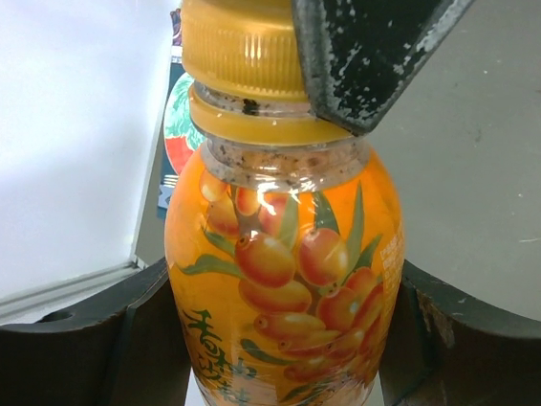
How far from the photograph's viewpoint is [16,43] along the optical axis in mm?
534

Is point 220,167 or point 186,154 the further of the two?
point 186,154

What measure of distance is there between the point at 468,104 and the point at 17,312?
2.639 feet

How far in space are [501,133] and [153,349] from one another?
441mm

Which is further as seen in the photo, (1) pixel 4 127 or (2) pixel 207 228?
(1) pixel 4 127

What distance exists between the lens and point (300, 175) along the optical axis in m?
0.07

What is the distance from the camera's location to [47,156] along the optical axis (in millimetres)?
638

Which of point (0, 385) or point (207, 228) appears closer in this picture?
point (0, 385)

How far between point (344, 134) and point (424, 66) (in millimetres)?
441

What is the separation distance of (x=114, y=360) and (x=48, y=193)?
27.60 inches

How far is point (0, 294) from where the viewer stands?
0.68 m

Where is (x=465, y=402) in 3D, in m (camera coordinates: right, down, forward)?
(0.036, 0.037, 0.068)

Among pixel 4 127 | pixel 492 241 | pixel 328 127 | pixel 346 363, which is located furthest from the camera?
pixel 4 127

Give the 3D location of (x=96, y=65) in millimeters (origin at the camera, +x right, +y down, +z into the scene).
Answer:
(-294, -231, 630)

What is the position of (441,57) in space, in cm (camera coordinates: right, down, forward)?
(20.2, -17.2, 43.2)

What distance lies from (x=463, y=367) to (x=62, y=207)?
2.497 feet

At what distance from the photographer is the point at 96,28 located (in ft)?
1.98

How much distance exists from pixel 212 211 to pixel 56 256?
784 mm

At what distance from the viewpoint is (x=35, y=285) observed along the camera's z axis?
0.73m

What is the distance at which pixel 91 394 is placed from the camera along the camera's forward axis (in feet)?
0.21

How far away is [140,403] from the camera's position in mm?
82

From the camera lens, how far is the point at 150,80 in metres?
0.72

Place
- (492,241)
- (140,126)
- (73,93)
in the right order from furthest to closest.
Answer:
(140,126) > (73,93) > (492,241)
